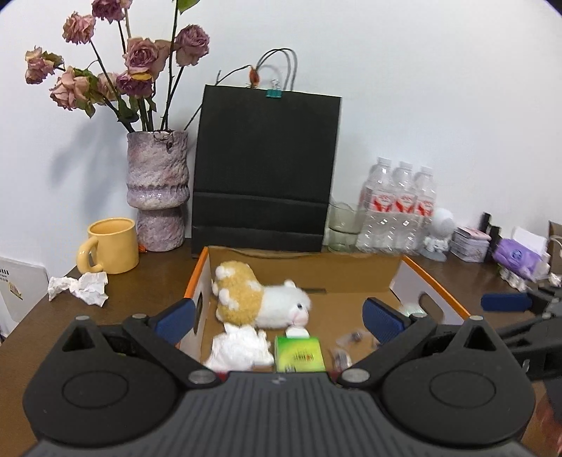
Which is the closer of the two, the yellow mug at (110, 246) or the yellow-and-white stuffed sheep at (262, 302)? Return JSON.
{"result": "yellow-and-white stuffed sheep"}
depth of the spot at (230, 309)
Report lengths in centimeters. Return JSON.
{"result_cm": 29.2}
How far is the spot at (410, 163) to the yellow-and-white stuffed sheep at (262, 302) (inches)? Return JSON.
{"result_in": 19.0}
